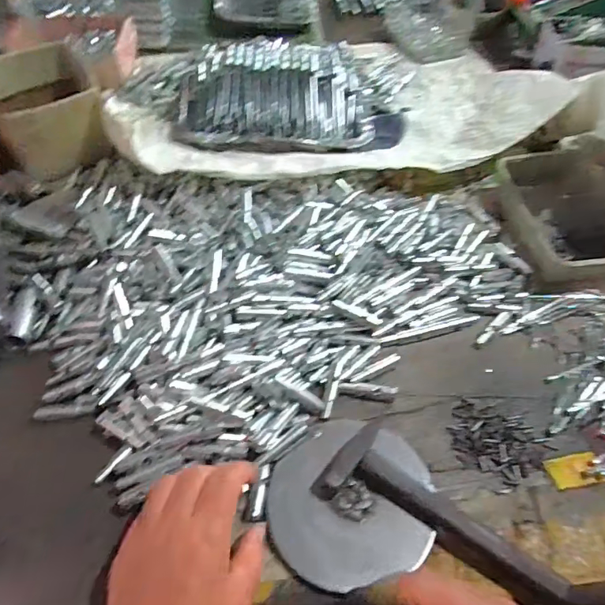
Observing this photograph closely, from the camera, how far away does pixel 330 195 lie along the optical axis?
1.839 ft

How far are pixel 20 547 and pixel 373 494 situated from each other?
0.27 metres

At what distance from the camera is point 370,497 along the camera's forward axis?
0.37 metres

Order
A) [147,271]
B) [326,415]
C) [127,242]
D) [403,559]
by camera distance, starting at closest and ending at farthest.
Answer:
[403,559], [326,415], [147,271], [127,242]

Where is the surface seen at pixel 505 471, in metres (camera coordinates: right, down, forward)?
(0.165, 0.138, 0.394)

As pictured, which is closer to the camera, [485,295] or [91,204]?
[485,295]

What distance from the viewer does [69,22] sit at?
0.81m

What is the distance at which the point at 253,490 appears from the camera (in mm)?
377

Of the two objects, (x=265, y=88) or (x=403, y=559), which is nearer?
(x=403, y=559)

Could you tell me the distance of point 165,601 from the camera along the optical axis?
10.82 inches

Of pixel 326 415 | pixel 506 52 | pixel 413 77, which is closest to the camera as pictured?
pixel 326 415

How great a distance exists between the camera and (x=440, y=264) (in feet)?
1.71

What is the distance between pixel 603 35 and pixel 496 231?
446 millimetres

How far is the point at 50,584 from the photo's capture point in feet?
1.13

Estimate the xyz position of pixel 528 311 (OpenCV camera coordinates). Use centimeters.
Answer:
(23.3, 0.9, 49.7)

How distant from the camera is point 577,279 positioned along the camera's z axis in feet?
1.80

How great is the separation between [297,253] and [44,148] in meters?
0.36

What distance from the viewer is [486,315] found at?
1.630 ft

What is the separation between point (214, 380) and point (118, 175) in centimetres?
32.5

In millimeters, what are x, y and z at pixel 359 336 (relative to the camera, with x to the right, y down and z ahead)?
(56, 34, 471)

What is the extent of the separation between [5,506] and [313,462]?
0.25 m

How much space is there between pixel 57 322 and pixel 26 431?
0.11m

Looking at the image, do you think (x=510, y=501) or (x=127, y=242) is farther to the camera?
(x=127, y=242)
